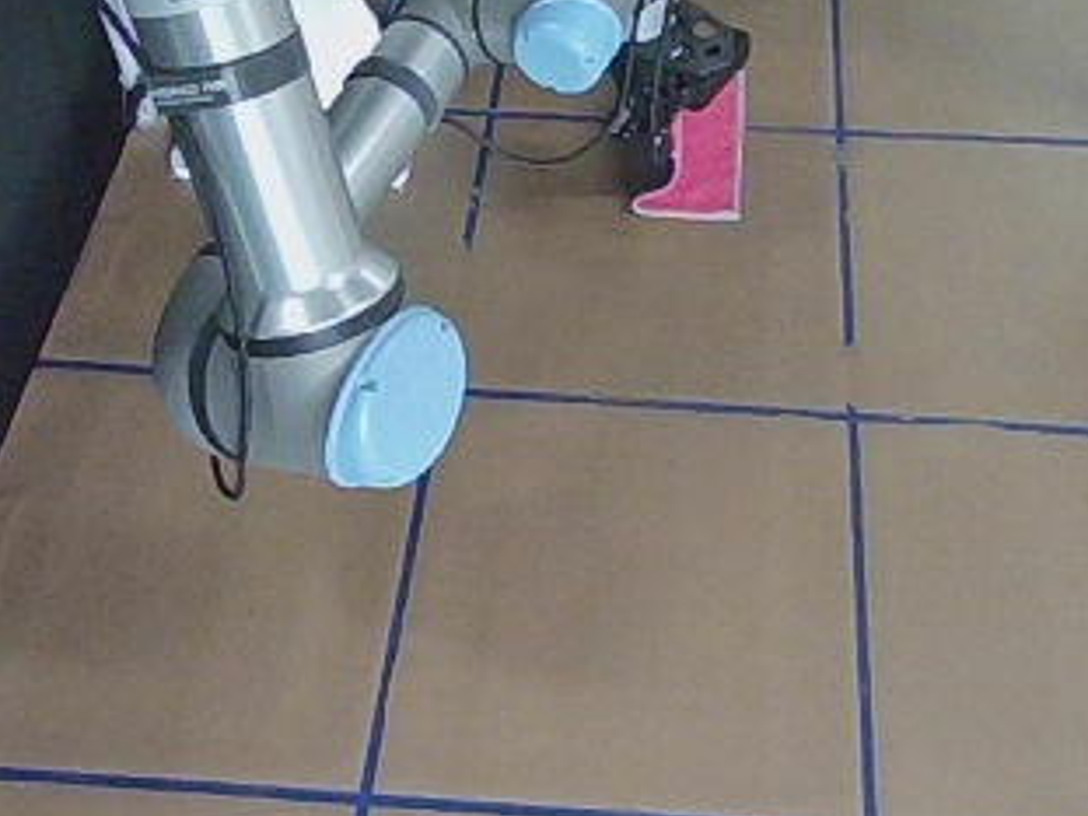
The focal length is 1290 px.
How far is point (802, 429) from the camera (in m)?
1.23
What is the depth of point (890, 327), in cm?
130.2
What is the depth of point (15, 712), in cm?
106.0
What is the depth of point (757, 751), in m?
1.05
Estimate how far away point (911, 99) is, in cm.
150.3
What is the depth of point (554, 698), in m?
1.07
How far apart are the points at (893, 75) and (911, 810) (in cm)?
88.5
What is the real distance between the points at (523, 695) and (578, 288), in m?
0.45
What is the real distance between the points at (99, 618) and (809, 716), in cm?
61.0
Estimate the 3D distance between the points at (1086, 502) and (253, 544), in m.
0.76
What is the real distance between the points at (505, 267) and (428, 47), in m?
0.34
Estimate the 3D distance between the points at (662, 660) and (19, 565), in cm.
57.3
